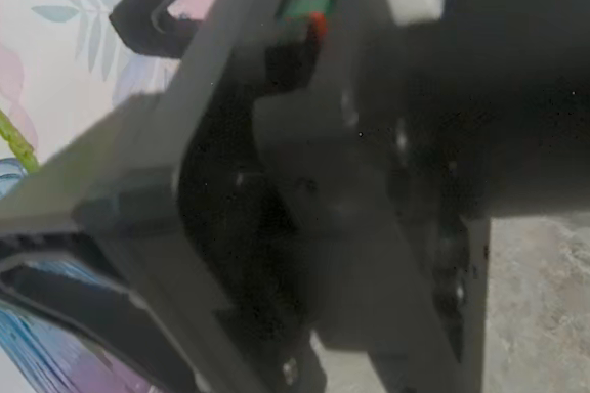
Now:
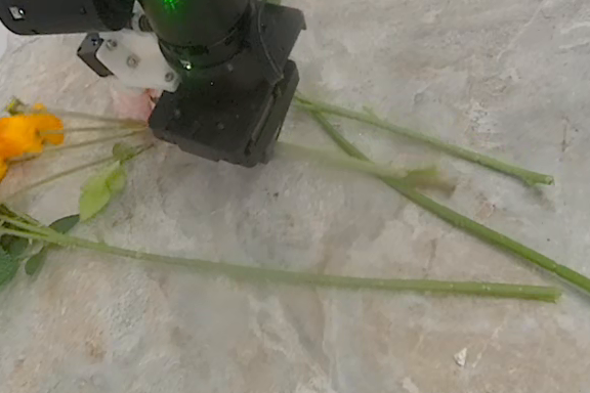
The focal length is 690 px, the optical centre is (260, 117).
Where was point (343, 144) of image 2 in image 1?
out of view
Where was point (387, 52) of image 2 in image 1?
out of view
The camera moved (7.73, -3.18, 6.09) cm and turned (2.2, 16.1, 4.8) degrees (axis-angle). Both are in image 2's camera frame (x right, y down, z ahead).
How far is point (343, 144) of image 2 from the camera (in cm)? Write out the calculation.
Match in image 1: out of view, so can't triangulate
Depth ≈ 47.9 cm
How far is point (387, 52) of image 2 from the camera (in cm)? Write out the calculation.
Match in image 1: out of view, so can't triangulate
Depth ≈ 52.4 cm
